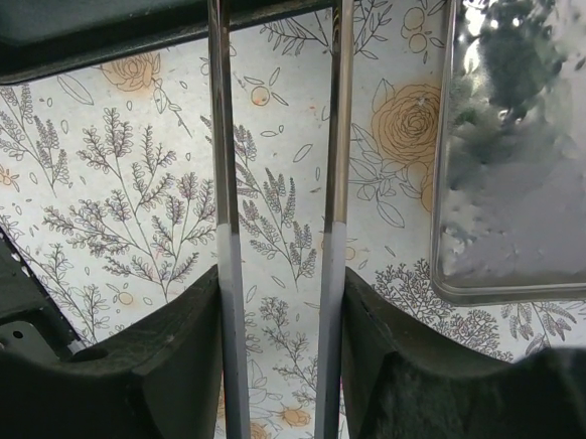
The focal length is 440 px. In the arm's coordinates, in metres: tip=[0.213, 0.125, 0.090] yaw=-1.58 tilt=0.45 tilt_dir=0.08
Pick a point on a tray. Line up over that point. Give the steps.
Tray: at (572, 170)
Spot straight below the gripper: (290, 185)
Gap right in the image ~ 0.141 m
Gap up in the image ~ 0.010 m
Image right, in the arm's axes = (cos(yaw), sin(yaw)) = (cos(-1.58), sin(-1.58)) = (-0.009, -1.000)
Image up, in the arm's axes = (-sin(yaw), cos(yaw)) = (1.000, -0.009)
Move = gap right * image right + gap up * image up = 0.141 * (-0.009, -1.000) + 0.010 * (1.000, -0.009) = (0.009, -0.141) m
Target = tip + move = (0.213, 0.125) + (0.009, -0.141) = (0.222, -0.016) m
Distance to move = sqrt(0.009**2 + (-0.141)**2) = 0.141 m
Lined up to begin with (within 0.02 m)? 0.141 >= 0.02, so no
